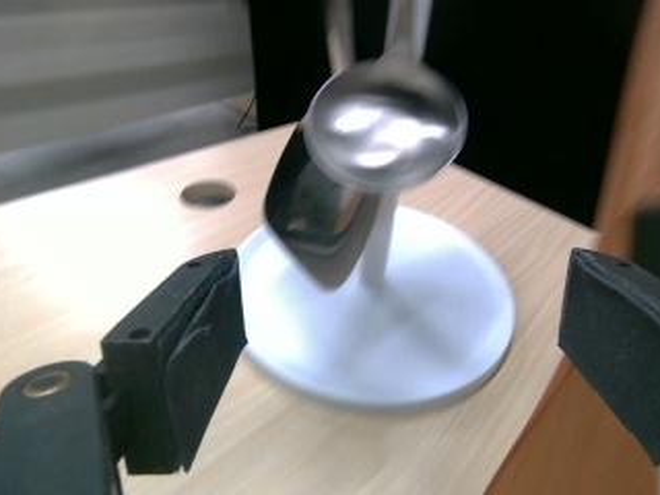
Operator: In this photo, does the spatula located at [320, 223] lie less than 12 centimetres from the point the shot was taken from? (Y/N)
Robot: N
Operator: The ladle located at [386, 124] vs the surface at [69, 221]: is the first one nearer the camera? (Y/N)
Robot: Y
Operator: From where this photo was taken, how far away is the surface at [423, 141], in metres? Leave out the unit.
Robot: 0.198
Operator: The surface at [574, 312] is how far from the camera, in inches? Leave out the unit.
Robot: 3.5
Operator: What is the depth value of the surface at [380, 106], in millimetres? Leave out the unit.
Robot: 209
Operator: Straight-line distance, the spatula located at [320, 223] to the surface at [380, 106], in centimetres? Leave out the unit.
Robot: 6.8
